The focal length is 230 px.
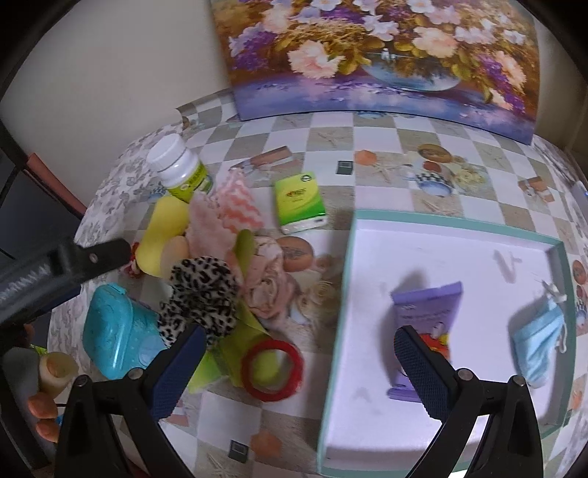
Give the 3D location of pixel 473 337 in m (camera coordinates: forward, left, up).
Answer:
(0.155, -0.164, -0.074)

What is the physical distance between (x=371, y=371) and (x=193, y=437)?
201 mm

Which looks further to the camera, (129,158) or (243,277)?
(129,158)

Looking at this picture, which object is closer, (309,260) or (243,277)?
(243,277)

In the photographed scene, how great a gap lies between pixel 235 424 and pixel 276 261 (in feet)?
0.552

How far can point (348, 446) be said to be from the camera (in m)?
0.144

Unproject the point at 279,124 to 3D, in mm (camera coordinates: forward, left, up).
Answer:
(336, 31, 230)

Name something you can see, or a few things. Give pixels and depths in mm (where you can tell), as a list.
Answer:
- leopard-print scrunchie (200, 294): 157 mm
- white-capped bottle (180, 167): 226 mm
- pink fluffy cloth (213, 224): 183 mm
- teal-rimmed tray (347, 279): 181 mm
- green tissue pack (300, 208): 224 mm
- red ring (272, 370)

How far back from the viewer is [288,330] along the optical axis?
0.202 meters

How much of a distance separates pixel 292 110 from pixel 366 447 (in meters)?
0.474

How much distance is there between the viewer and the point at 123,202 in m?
0.365

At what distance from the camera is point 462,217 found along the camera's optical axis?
0.206 metres

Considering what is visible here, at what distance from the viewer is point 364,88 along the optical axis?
10.93 inches

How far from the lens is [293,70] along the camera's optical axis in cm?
27.6

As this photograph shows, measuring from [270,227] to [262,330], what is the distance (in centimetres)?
11.5

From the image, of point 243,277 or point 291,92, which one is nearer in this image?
point 243,277

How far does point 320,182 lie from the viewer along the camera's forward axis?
262 mm

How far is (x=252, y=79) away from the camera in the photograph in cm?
29.6
